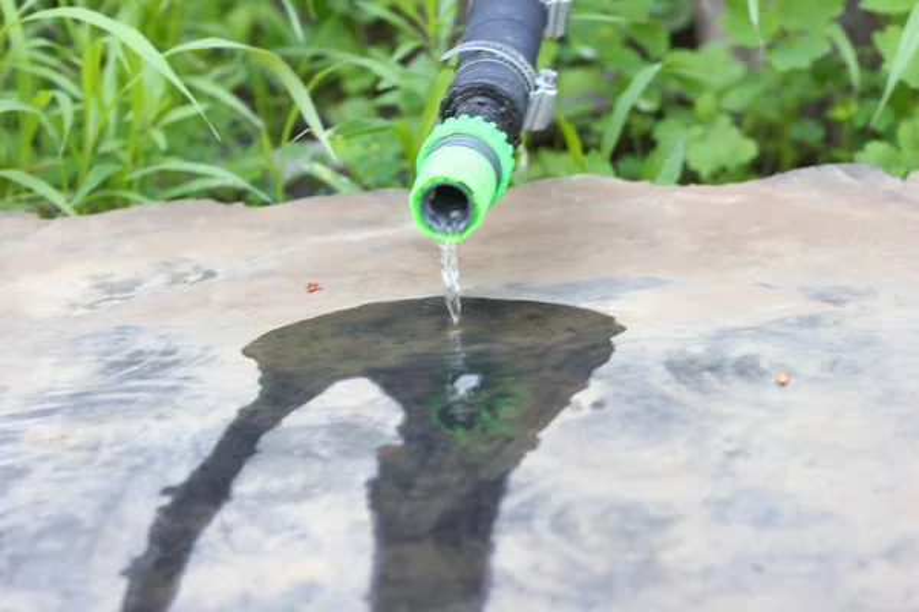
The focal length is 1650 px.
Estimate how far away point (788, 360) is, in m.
0.556
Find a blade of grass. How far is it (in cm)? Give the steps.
Position in the image: (129, 42)
Edges: (39, 11), (219, 135)
Span in the image = √((219 − 39)² + (135 − 11)²) = 219 px
Actual span ≈ 9.4 cm
Depth = focal length × actual span ÷ span in the image = 1650 × 9.4 ÷ 219 = 70.8 cm
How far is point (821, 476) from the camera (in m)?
0.496
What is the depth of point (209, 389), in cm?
56.2
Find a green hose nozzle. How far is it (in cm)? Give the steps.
Position in the image: (460, 176)
Edges: (432, 237), (486, 121)
Span in the image = √((486 − 432)² + (237 − 121)²) = 128 px
Actual span ≈ 4.4 cm
Depth = focal length × actual span ÷ span in the image = 1650 × 4.4 ÷ 128 = 56.7 cm
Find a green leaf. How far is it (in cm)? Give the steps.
Position in the image: (277, 72)
Edges: (201, 39), (336, 158)
Span in the image = √((336 − 201)² + (158 − 39)²) = 180 px
Actual span ≈ 8.0 cm
Depth = focal length × actual span ÷ span in the image = 1650 × 8.0 ÷ 180 = 73.3 cm
